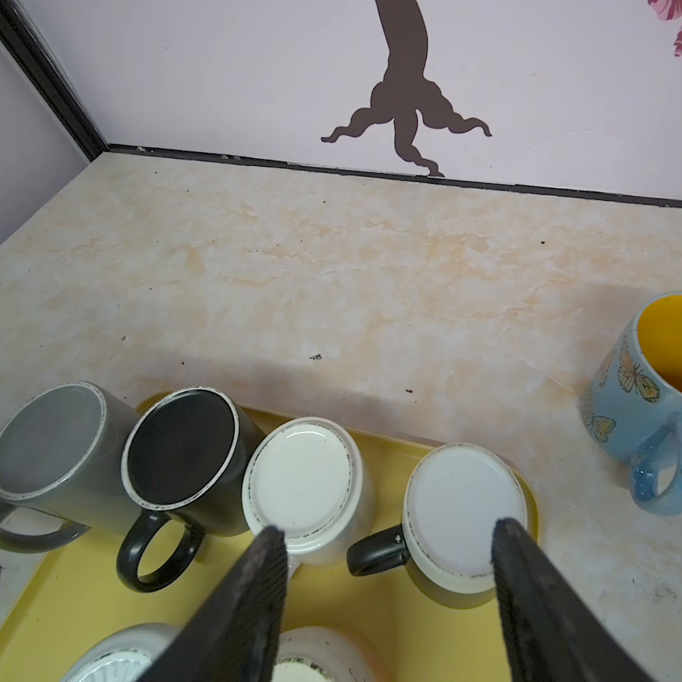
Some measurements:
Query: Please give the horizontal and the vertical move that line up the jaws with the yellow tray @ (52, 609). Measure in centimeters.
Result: Left by 25.6 cm and down by 23.0 cm
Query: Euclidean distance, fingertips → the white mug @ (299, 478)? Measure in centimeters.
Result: 17.5 cm
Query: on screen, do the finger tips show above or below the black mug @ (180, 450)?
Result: Below
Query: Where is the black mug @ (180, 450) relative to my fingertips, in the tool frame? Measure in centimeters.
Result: Left by 13.7 cm, down by 10.0 cm and forward by 13.4 cm
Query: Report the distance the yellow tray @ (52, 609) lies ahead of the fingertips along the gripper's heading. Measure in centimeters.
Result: 11.1 cm
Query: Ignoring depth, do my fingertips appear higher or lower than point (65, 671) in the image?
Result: Higher
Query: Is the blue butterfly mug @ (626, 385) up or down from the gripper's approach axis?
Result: Down
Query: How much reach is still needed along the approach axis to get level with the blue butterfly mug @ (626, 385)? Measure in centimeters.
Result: 15.4 cm
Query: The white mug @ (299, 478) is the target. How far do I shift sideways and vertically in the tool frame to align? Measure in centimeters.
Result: Left by 5.6 cm and down by 11.2 cm
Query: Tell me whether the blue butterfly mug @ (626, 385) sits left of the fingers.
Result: No
